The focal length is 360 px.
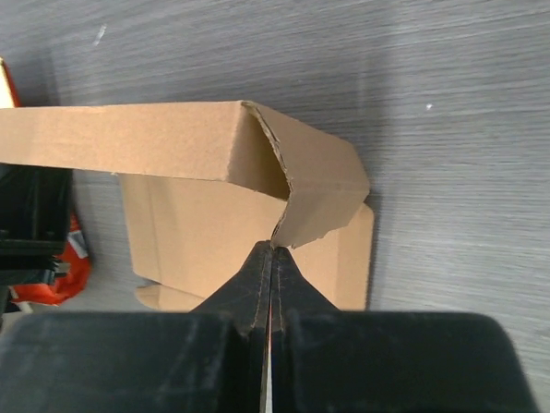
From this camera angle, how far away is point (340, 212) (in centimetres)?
20.9

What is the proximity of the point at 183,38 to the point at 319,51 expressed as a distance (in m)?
0.124

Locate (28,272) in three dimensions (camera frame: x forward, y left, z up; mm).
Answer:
(227, 156, -41)

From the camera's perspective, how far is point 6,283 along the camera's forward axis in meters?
0.217

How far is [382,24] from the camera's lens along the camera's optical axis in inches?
9.16

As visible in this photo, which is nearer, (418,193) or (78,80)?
(418,193)

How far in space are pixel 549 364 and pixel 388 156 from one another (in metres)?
0.170

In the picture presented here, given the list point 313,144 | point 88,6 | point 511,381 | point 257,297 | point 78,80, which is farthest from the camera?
point 78,80

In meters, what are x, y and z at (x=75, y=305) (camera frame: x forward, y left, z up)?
(0.463, 0.257, -0.127)

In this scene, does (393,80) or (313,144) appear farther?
(393,80)

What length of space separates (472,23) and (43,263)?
12.24 inches

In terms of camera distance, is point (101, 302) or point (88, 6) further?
point (101, 302)

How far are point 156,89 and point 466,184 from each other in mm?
268

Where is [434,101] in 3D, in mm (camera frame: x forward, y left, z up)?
(228, -101, 67)

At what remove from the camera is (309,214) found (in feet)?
0.533

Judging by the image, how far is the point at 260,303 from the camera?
8.6 centimetres

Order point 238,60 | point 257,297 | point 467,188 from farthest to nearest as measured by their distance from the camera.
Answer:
point 238,60
point 467,188
point 257,297

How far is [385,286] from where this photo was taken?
26.8cm

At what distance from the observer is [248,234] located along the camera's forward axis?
31.1cm

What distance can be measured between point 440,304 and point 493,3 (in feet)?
0.629

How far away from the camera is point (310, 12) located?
9.93 inches

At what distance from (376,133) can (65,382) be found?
244 millimetres

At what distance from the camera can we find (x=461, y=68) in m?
0.218
